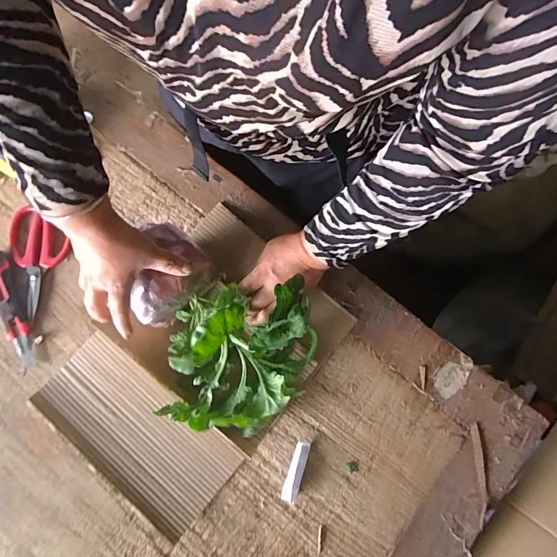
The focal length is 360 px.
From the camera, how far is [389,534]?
0.490 m

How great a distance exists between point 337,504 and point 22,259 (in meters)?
0.590

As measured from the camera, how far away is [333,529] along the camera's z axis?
1.614 ft

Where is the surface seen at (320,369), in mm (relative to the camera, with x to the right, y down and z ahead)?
(63, 137, 537)

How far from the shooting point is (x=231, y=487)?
1.652 feet

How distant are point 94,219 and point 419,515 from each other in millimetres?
553

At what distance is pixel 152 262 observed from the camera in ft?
1.290

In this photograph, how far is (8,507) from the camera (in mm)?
492

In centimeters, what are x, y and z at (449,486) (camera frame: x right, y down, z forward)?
(23.9, 29.1, 50.1)

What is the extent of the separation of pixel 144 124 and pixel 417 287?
95.4cm

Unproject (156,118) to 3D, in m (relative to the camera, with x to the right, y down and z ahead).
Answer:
(-0.208, -0.273, 0.611)

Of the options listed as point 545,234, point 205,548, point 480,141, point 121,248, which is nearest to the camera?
point 480,141

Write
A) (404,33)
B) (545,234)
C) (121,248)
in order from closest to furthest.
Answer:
1. (404,33)
2. (121,248)
3. (545,234)

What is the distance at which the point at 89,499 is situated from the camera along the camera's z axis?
49.8 centimetres

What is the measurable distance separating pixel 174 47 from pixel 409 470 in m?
0.563

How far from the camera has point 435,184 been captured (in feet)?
1.036

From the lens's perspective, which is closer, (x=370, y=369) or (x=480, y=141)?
(x=480, y=141)

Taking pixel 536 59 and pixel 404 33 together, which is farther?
pixel 536 59

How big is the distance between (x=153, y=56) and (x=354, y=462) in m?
0.528

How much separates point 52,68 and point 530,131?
0.355m

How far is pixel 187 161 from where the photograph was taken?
59.8cm

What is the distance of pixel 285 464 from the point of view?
0.511 meters

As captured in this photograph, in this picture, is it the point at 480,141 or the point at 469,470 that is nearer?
the point at 480,141
